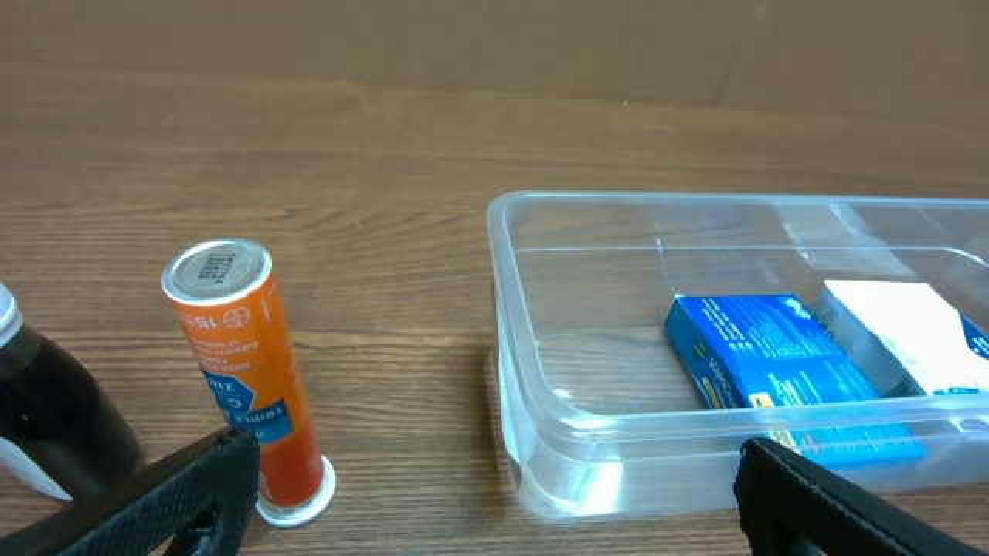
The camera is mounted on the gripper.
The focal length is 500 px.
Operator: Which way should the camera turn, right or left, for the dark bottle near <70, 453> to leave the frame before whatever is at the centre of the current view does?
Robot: right
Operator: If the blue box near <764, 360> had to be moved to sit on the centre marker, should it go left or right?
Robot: left
